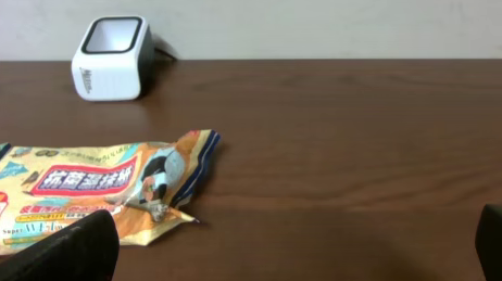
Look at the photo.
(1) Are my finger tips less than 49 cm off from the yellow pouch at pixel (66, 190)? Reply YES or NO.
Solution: YES.
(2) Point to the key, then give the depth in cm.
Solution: The camera can't see the key from here.
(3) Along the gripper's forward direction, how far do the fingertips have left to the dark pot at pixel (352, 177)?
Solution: This image doesn't seem to have a dark pot in it.
